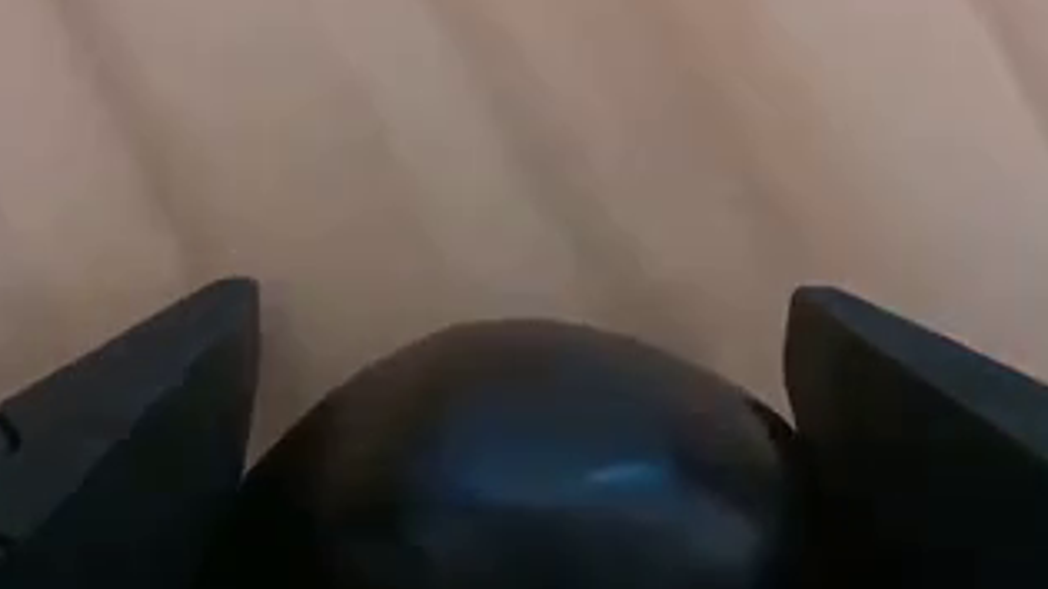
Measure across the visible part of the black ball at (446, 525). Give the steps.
True size ≈ 4.5 cm
Opposite edges: (231, 525), (803, 525)
Size in the image = 803 - 231 = 572 px
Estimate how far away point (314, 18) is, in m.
0.112
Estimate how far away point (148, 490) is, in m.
0.078
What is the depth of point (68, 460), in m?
0.068
